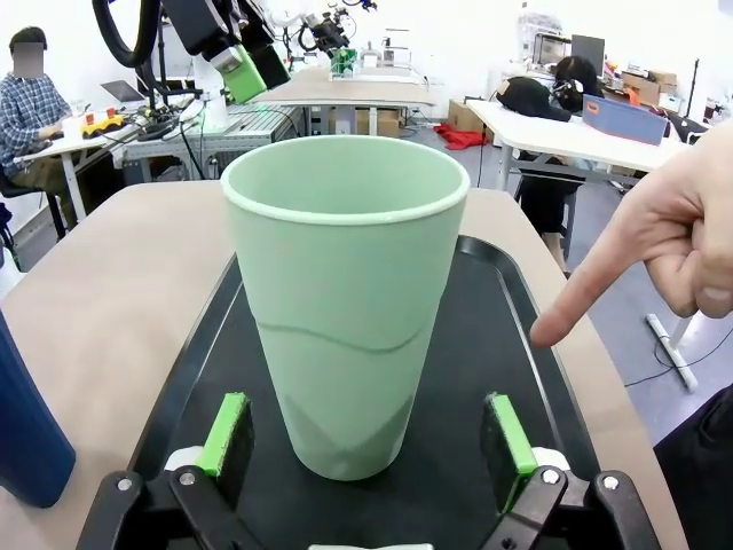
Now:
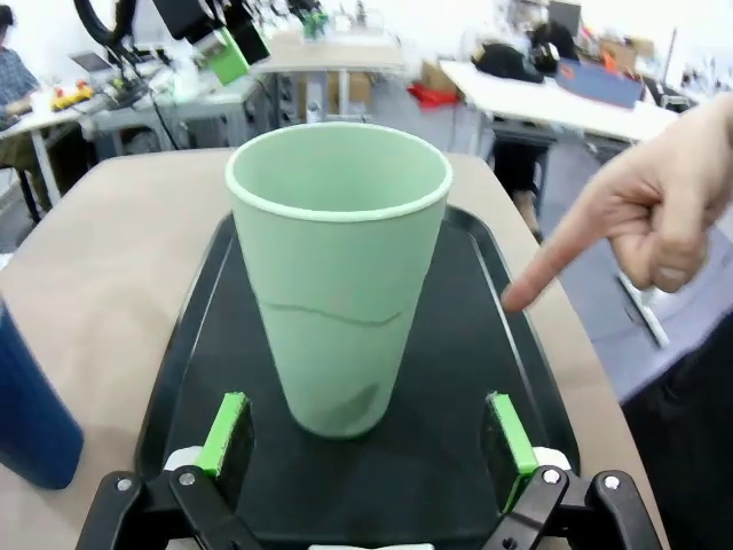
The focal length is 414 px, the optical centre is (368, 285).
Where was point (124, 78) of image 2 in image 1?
[155, 109]
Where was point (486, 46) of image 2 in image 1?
[510, 80]
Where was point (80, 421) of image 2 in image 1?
[73, 441]
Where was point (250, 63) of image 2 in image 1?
[268, 85]
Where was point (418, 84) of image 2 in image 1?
[445, 123]
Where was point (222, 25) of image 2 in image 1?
[238, 42]
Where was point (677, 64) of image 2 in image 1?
[700, 99]
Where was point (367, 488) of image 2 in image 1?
[372, 535]
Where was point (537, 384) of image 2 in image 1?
[565, 426]
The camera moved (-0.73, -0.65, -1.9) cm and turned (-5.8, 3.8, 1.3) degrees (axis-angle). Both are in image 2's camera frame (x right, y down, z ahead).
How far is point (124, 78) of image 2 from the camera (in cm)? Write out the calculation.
In image 1: (155, 109)
Lens distortion: too large to triangulate
Estimated depth ≈ 153.6 cm
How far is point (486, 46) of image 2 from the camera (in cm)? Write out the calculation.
In image 1: (510, 80)
Lens distortion: too large to triangulate
Estimated depth ≈ 112.3 cm
